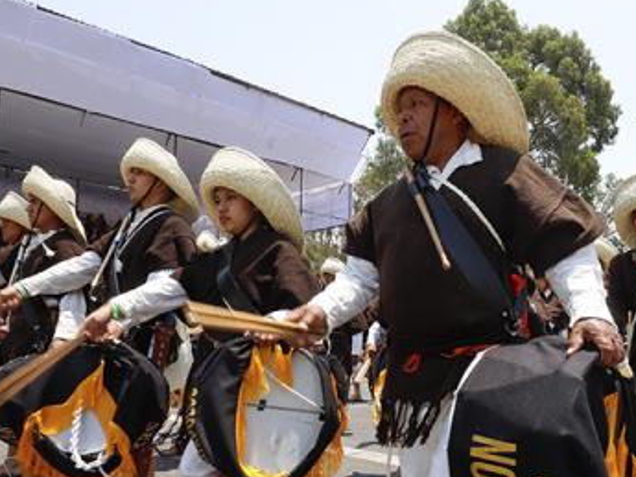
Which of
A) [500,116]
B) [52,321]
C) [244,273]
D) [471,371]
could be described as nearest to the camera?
[471,371]

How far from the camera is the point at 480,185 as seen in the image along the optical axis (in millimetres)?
2220

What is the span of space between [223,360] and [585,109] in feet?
86.0

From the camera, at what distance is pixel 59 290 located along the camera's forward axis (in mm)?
3799

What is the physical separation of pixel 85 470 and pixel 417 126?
81.0 inches

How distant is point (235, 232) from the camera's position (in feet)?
10.9

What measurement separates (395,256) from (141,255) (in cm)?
174

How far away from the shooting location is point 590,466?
1.67 metres

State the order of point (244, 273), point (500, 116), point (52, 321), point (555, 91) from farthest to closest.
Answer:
1. point (555, 91)
2. point (52, 321)
3. point (244, 273)
4. point (500, 116)

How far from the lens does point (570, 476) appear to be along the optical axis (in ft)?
5.51

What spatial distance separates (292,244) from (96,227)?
59.2ft

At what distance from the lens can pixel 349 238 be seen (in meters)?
2.64

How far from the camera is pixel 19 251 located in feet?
15.5

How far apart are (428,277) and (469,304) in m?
0.15

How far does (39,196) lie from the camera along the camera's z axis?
174 inches

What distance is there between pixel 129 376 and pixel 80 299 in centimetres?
88

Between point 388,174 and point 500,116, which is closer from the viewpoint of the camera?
point 500,116

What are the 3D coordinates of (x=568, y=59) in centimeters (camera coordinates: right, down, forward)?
(886, -627, 2606)

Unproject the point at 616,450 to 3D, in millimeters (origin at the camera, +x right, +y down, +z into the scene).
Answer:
(811, 574, 1903)

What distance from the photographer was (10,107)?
47.0ft

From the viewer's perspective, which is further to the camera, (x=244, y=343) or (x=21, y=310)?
(x=21, y=310)

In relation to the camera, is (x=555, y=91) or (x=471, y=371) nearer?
(x=471, y=371)

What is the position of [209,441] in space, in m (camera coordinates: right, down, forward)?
(-0.40, 0.75, 2.61)
